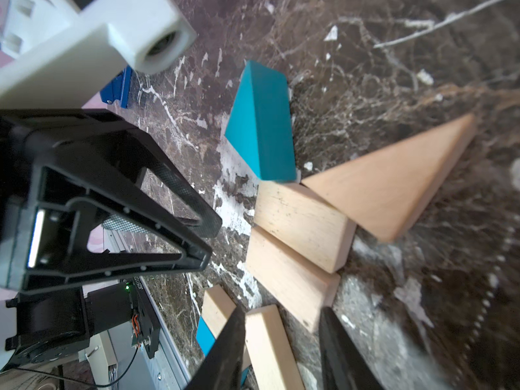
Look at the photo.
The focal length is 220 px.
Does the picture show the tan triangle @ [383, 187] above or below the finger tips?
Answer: above
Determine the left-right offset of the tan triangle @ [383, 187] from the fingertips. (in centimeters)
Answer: right: 3
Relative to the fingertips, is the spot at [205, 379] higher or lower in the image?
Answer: lower
